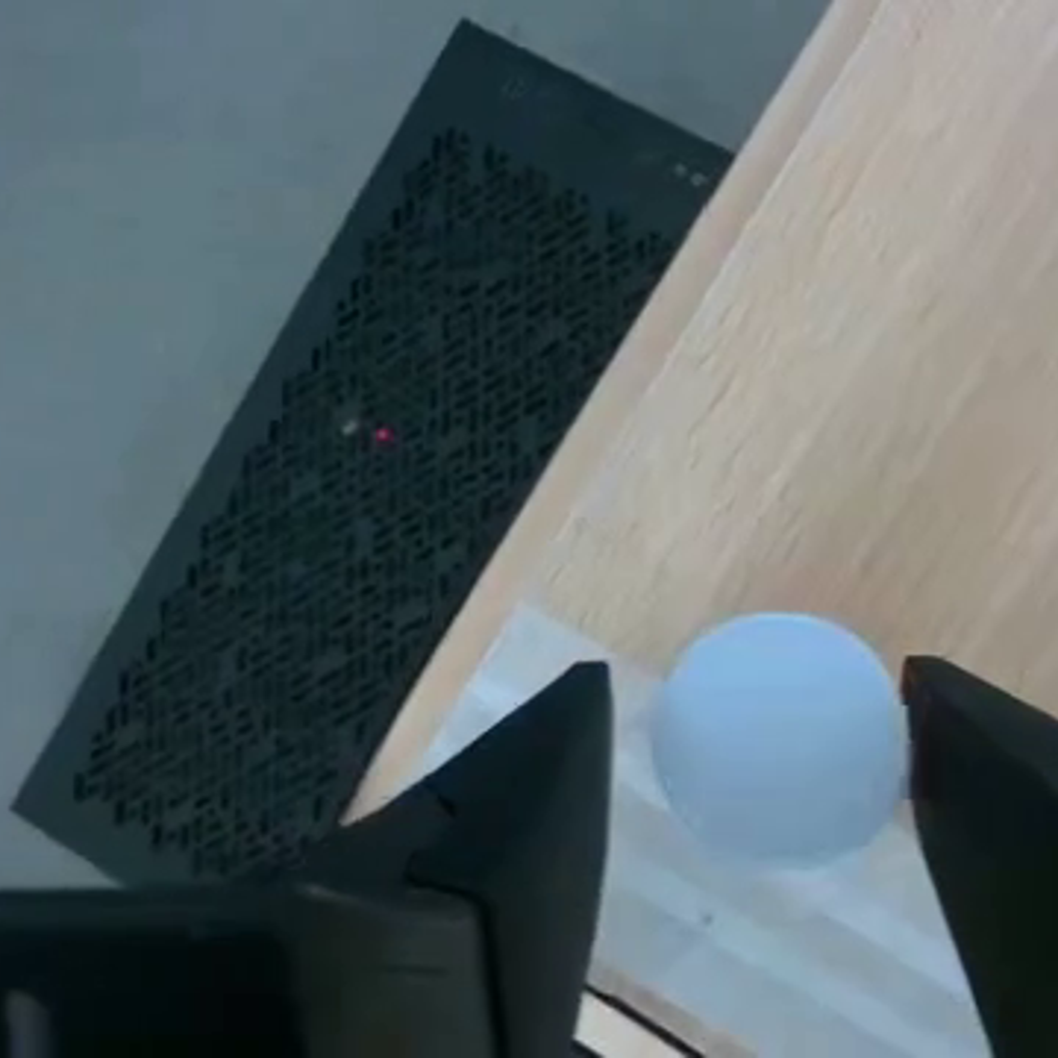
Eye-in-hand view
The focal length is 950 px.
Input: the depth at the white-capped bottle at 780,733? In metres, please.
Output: 0.093 metres
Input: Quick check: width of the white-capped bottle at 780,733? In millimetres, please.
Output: 25 millimetres
